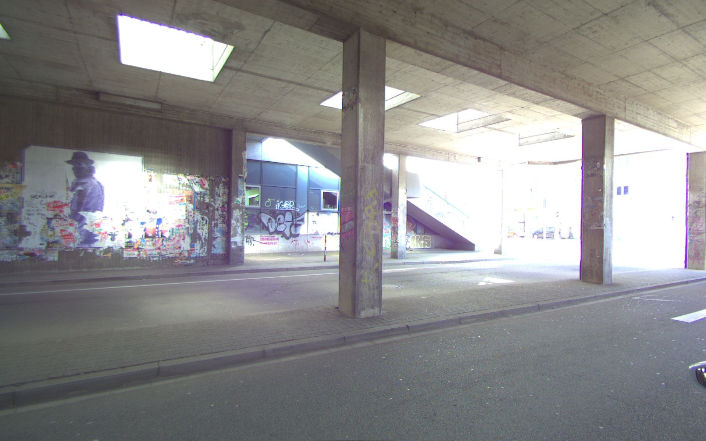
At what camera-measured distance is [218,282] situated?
8.86 m

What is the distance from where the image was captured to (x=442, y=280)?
9378 mm

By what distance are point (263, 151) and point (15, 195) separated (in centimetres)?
869

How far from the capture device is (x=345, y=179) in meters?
5.40

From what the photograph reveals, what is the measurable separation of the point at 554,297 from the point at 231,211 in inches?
385

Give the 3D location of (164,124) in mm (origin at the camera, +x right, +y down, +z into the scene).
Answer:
(-5999, -2976, 11348)

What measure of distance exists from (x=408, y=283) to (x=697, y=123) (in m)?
11.3

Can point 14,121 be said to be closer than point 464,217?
Yes

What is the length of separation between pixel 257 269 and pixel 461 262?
26.2 ft

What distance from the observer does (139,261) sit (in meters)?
11.0

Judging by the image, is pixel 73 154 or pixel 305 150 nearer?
pixel 73 154

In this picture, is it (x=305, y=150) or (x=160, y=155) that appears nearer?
(x=160, y=155)

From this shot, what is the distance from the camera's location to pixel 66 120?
32.9 ft

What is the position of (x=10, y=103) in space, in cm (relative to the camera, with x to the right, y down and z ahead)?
(-902, -302, 947)

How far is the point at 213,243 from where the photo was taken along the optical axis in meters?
12.1

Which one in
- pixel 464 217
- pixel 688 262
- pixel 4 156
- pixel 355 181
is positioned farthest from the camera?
pixel 464 217

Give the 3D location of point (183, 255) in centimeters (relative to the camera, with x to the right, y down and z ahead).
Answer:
(-553, 100, 1162)

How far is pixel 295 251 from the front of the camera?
16672mm

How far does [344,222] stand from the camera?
5380 mm

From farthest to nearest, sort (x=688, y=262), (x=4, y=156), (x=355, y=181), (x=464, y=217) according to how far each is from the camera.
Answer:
1. (x=464, y=217)
2. (x=688, y=262)
3. (x=4, y=156)
4. (x=355, y=181)

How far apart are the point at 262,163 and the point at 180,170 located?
521 centimetres

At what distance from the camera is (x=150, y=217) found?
1116cm

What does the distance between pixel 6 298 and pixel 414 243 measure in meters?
17.6
